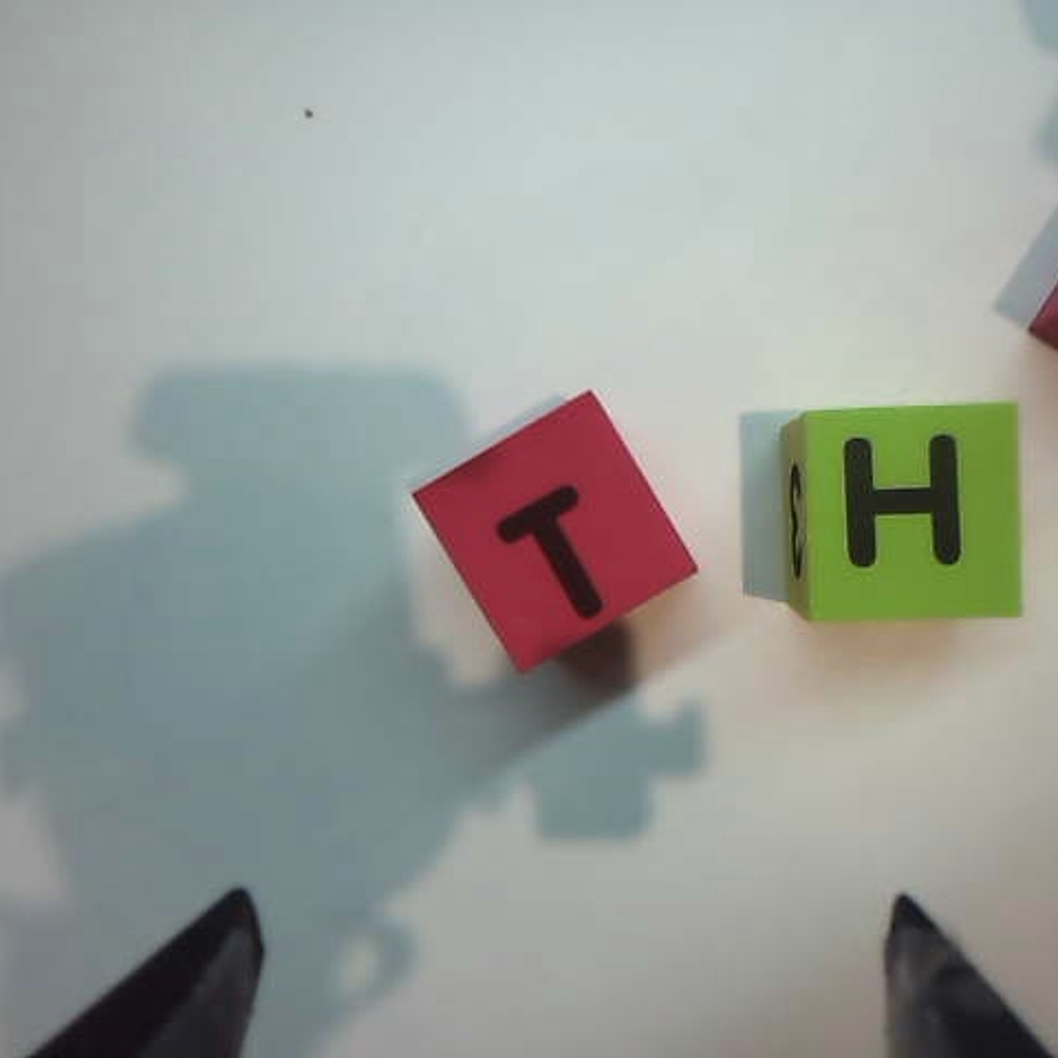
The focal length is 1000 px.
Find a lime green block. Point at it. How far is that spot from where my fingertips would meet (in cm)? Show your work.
Where the fingertips would meet: at (569, 932), depth ≈ 9.5 cm
Lime green block: at (900, 494), depth ≈ 23.6 cm
Ahead = object depth − fingertip depth = 23.6 − 9.5 = 14.1 cm
Right of the fingertips ≈ 6.4 cm
Down from the fingertips ≈ -4.7 cm
Straight-line distance = √(ahead² + right² + down²) = √(14.1² + 6.4² + (-4.7)²) = 16.2 cm
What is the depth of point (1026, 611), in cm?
28.6
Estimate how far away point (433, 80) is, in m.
0.287
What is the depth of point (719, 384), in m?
0.287
